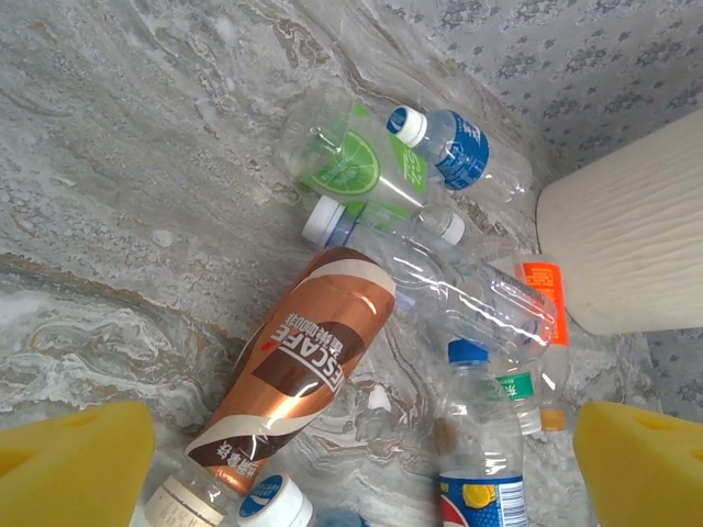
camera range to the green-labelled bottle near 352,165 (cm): 28.0
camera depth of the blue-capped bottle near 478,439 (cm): 29.8
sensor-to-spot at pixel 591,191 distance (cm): 49.8
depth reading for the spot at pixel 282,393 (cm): 20.6
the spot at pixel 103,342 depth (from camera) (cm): 20.7
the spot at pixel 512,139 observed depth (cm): 57.5
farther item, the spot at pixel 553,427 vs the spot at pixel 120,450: spot at pixel 553,427
